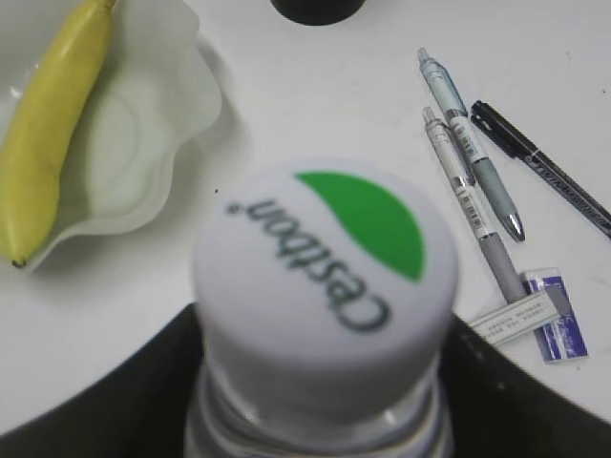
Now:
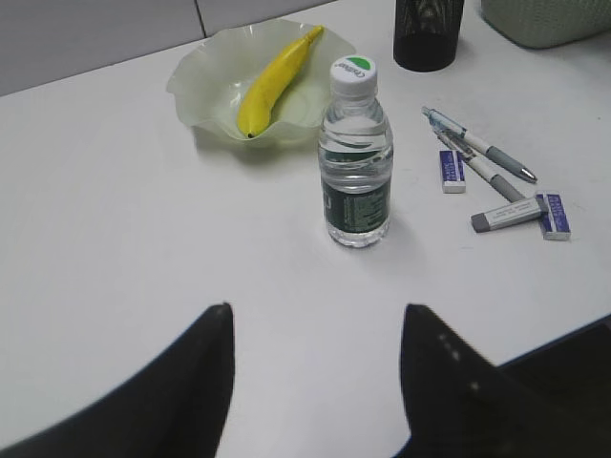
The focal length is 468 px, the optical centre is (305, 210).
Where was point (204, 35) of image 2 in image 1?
out of view
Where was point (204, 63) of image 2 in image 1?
out of view
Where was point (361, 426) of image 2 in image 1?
out of view
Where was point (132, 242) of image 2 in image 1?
out of view
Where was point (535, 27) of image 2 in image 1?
out of view
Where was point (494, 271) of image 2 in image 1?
hidden
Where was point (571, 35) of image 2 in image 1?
out of view
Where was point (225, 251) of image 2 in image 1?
out of view
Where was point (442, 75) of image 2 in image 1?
[355, 27]
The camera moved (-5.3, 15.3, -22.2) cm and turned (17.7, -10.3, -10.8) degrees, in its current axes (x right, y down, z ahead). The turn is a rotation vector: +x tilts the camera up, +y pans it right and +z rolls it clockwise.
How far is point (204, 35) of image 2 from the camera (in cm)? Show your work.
In image 1: out of view, so can't triangulate
Estimated depth ≈ 68.0 cm
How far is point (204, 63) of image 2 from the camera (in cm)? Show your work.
In image 1: out of view, so can't triangulate
Estimated depth ≈ 56.2 cm
